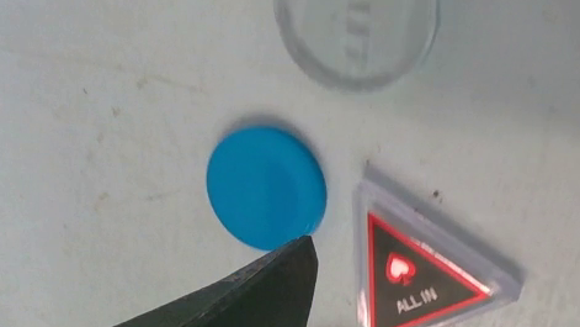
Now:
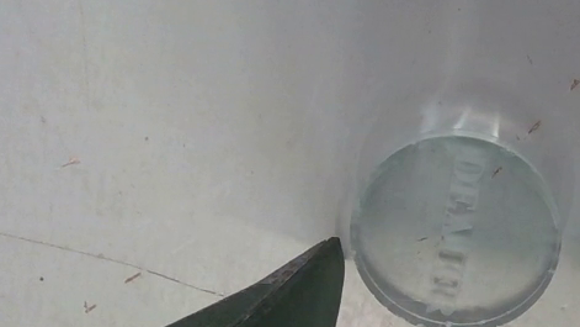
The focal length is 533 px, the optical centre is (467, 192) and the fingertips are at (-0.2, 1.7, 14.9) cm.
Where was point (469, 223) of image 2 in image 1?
out of view
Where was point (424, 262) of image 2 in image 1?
[338, 38]
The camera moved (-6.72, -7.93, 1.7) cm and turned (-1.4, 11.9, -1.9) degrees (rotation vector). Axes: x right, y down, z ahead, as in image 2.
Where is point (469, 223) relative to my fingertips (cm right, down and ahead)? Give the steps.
Match in image 1: out of view, so can't triangulate
Depth ≈ 14.9 cm
Right of the camera = (x − centre x) × depth ÷ focal length = (469 − 467) × 14.9 ÷ 533 = 0.1 cm
Down from the camera = (y − centre y) × depth ÷ focal length = (223 − 192) × 14.9 ÷ 533 = 0.9 cm
Offset = (right, down, depth) − fingertips = (0.1, 0.9, 14.9) − (-0.2, 1.7, 14.9) = (0.3, -0.8, 0.0) cm
Would closing now pinch that exact spot? maybe
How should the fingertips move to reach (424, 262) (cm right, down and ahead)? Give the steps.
Match in image 1: (338, 38)
Lens distortion: small
With the camera's turn undone = (338, 38) rotated by (1.4, -11.9, 1.9) degrees = (217, 5)
Shift in y = 5 − 262 = -257 px
Pixels from centre = 5 − 192 = -187 px
Depth = (focal length × move down − pixels from centre × move ahead) ÷ shift = (533 × (-7.93) − (-187) × 1.7) ÷ (-257) = (-4226.69 − (-317.9)) ÷ (-257) = -3908.79 ÷ (-257) = 15.2 cm
Right of the camera = (x − centre x) × depth ÷ focal length = (424 − 467) × 15.2 ÷ 533 = -1.2 cm
Down from the camera = (y − centre y) × depth ÷ focal length = (262 − 192) × 15.2 ÷ 533 = 2.0 cm
Offset = (right, down, depth) − fingertips = (-1.2, 2.0, 15.2) − (-0.2, 1.7, 14.9) = (-1.0, 0.3, 0.3) cm
Would closing now pinch that exact spot? yes
